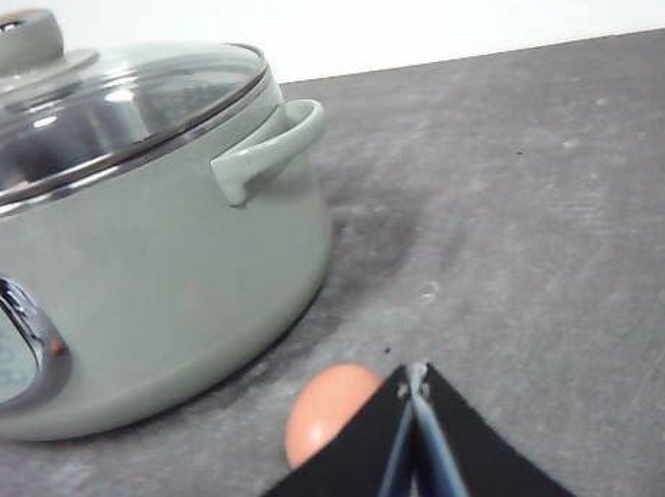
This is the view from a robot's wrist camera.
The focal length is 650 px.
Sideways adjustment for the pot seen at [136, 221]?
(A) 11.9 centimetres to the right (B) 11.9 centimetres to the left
(B)
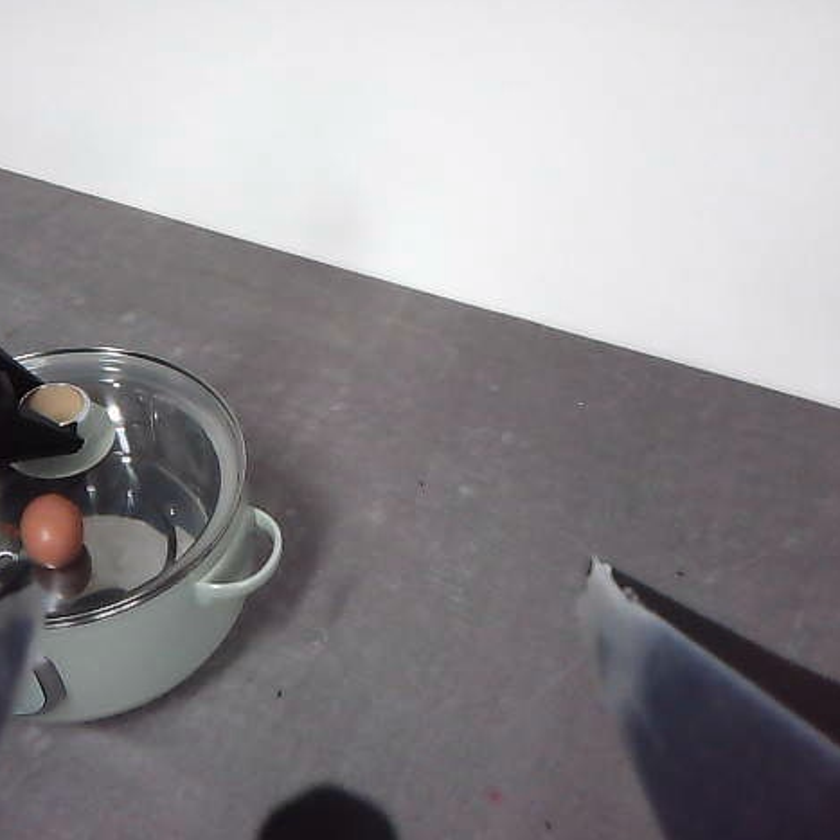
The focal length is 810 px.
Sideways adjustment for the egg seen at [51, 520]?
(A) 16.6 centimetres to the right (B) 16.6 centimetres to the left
(B)
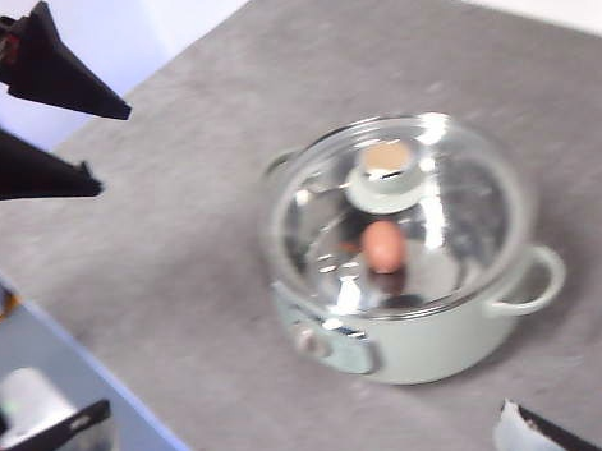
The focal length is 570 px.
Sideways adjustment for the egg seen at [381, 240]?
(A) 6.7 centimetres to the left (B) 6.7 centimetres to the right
(B)
